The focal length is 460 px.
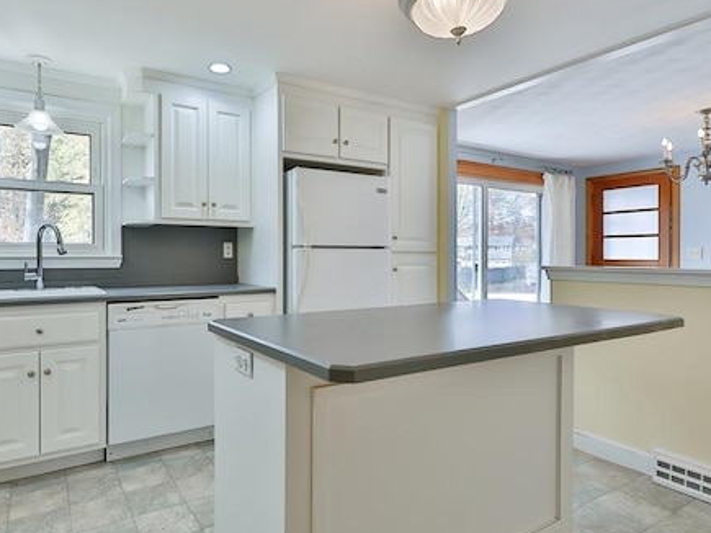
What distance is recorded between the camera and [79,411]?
7.59 feet

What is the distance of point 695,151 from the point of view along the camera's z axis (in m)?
5.50

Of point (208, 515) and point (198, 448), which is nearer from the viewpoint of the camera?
point (208, 515)

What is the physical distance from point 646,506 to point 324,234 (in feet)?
6.82

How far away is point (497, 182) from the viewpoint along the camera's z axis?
17.9 feet

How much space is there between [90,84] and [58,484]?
2319 mm

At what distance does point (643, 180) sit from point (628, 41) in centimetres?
387

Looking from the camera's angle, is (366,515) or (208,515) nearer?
(366,515)

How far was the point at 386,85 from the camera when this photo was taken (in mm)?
3049

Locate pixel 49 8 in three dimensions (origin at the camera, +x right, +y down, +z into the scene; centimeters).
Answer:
(-139, -117, 191)

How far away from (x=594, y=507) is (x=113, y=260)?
296 centimetres

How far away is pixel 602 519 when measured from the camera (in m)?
2.19

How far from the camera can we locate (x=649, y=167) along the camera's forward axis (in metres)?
5.77

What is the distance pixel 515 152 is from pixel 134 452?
16.0ft

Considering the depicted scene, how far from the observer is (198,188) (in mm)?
2856

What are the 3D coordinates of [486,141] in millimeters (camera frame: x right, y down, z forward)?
(1326, -1308, 4919)

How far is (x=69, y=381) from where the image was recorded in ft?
7.47

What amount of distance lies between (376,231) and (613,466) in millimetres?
1876

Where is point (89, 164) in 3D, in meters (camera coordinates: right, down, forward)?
(-1.74, -0.67, 2.80)

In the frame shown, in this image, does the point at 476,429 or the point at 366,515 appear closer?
the point at 366,515

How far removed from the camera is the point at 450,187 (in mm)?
3614

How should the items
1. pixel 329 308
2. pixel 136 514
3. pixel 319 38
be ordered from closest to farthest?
1. pixel 136 514
2. pixel 319 38
3. pixel 329 308

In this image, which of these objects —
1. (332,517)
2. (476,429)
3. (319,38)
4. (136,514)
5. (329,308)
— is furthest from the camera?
(329,308)
